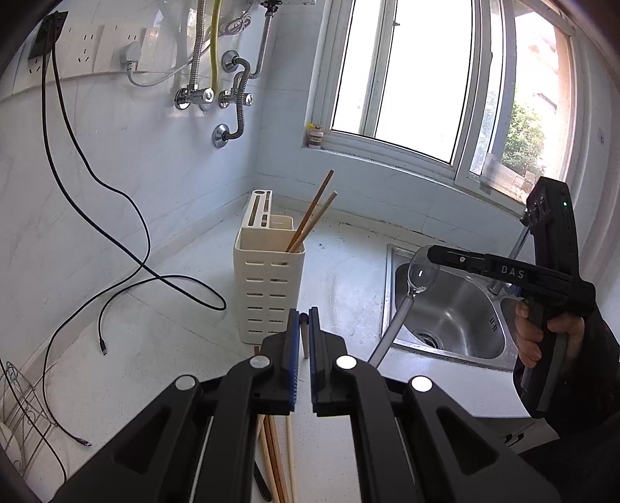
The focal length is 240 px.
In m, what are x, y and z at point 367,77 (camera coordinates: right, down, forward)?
(0.205, -0.607, 0.605)

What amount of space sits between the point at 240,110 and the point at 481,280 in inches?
32.70

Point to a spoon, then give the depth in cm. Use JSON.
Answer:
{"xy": [420, 272], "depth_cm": 22.4}

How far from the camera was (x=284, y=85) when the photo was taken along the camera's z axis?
1.984 ft

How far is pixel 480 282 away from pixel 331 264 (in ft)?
1.62

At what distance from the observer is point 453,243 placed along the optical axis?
69.8 cm

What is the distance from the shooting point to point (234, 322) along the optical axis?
1.234 feet

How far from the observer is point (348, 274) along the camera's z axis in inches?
21.06

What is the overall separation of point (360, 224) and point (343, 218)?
0.190 feet

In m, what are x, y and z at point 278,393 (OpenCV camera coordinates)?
(-0.009, 0.046, 0.072)

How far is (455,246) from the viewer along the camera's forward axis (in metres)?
0.70

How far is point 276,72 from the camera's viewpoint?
0.59 m

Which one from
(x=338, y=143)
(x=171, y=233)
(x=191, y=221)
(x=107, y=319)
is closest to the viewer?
(x=107, y=319)

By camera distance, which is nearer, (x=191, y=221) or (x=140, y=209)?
(x=140, y=209)

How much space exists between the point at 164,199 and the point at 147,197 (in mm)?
52

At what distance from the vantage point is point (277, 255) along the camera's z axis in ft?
0.84

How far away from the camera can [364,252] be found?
0.63m
